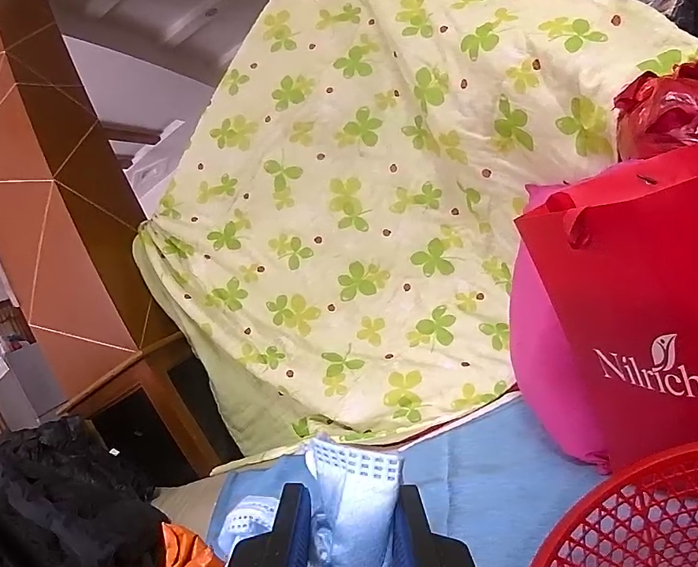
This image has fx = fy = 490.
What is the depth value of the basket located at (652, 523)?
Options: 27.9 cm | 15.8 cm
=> 27.9 cm
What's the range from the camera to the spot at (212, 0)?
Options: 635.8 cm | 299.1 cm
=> 299.1 cm
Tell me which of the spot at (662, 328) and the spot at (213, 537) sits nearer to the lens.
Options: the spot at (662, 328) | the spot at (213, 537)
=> the spot at (662, 328)
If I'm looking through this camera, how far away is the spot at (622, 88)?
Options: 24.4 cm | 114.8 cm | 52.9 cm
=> 52.9 cm
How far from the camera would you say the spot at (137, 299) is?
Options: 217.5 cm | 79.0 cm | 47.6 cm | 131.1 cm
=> 131.1 cm
